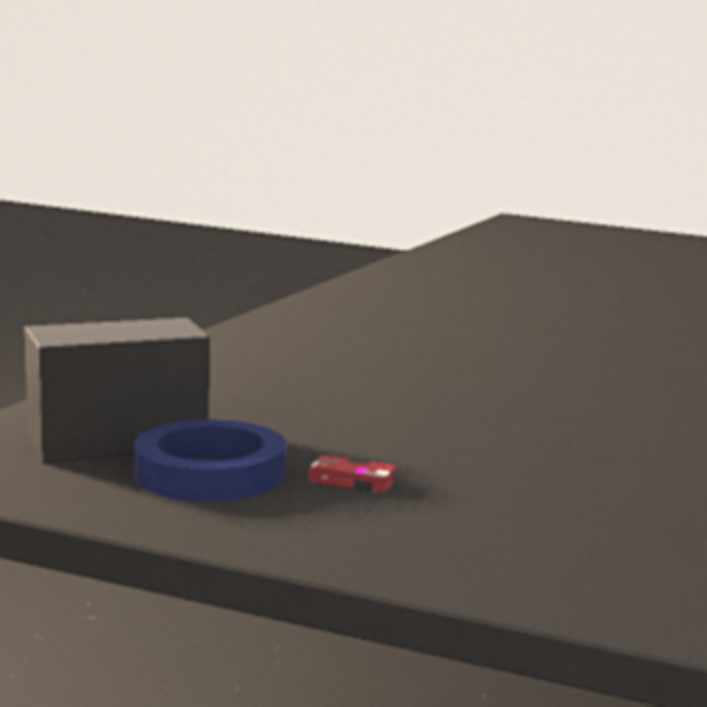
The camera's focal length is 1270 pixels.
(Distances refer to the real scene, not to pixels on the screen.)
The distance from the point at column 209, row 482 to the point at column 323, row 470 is 8.5 cm.
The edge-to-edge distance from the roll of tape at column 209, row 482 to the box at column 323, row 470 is 1.9 cm.
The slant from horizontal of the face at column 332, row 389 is 0 degrees.
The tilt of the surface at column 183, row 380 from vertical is 0 degrees.
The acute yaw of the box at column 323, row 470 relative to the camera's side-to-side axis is 19 degrees.
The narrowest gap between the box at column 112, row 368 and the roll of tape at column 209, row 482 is 0.5 cm.
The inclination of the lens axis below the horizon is 15 degrees.
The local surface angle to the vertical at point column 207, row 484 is 0 degrees.
